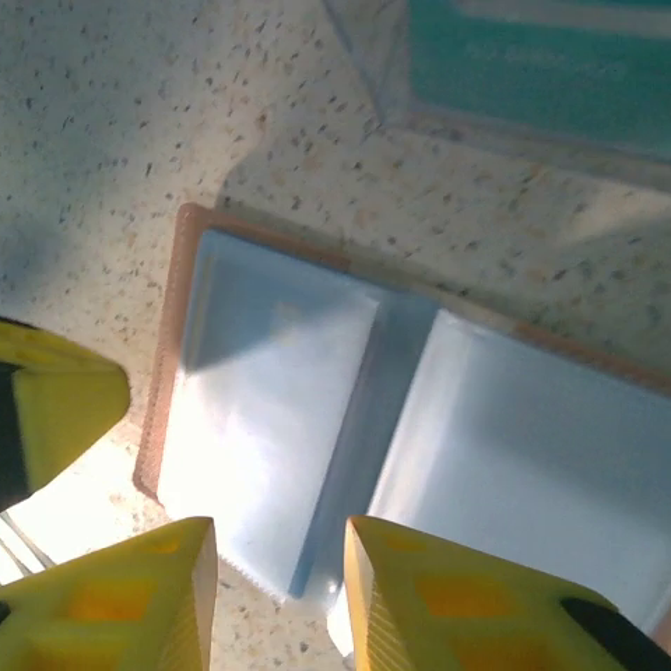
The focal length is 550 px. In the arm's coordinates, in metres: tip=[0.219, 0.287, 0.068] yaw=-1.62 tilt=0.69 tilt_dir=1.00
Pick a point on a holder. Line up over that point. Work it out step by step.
Holder: at (382, 420)
Going straight down, the gripper lands at: (391, 463)
Gap right in the image ~ -0.002 m
Gap up in the image ~ 0.011 m
Image right, in the arm's axes = (cos(yaw), sin(yaw)) = (cos(-1.62), sin(-1.62)) = (-0.049, -0.999)
Image up, in the arm's axes = (-sin(yaw), cos(yaw)) = (0.999, -0.049)
Move = gap right * image right + gap up * image up = -0.002 * (-0.049, -0.999) + 0.011 * (0.999, -0.049) = (0.011, 0.001) m
Goal = tip + move = (0.219, 0.287) + (0.011, 0.001) = (0.230, 0.288) m
Distance to move = sqrt(0.011**2 + 0.001**2) = 0.011 m
Lined up before the move (within 0.02 m)? 0.011 < 0.02, so yes
